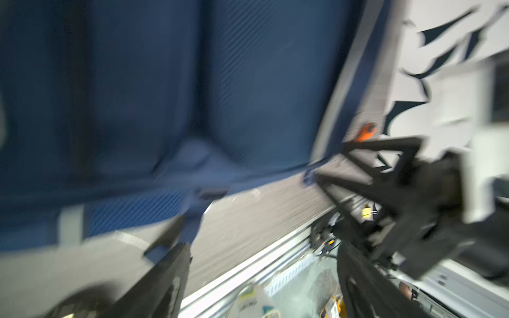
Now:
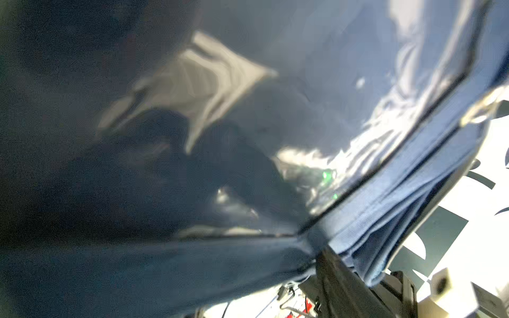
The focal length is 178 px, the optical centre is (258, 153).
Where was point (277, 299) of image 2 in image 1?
[312, 246]
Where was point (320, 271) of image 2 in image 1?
on the gripper
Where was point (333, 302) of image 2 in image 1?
on the gripper
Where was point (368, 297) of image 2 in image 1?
on the gripper
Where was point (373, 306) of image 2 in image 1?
on the gripper
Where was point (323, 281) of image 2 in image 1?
on the gripper
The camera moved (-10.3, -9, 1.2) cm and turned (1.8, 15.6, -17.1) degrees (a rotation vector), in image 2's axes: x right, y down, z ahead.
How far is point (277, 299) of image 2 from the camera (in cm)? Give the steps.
Match in image 1: (312, 246)
Lens distortion: small, but non-square pixels can throw off triangulation
Depth: about 43.0 cm
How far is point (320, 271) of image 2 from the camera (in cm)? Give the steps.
Match in image 1: it moves with the camera, so can't triangulate
Depth: about 8.5 cm
